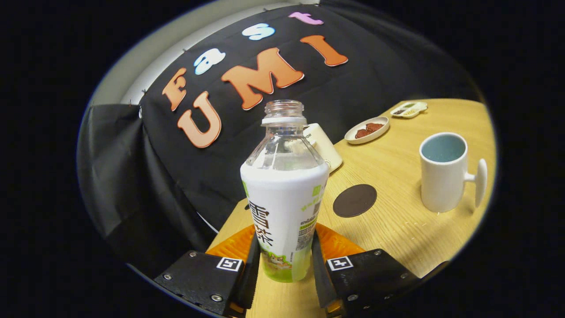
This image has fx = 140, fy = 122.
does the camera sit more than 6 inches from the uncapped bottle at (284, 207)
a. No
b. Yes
a. No

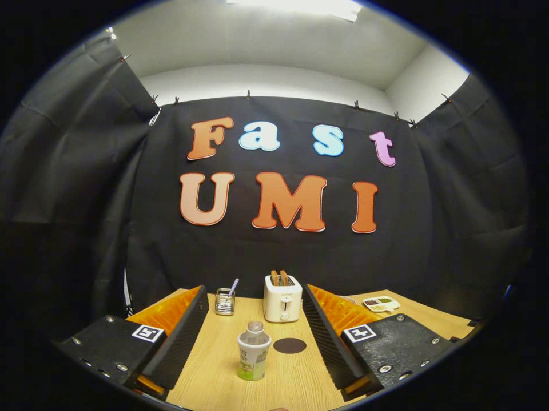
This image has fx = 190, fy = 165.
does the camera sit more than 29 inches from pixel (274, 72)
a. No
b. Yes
b. Yes

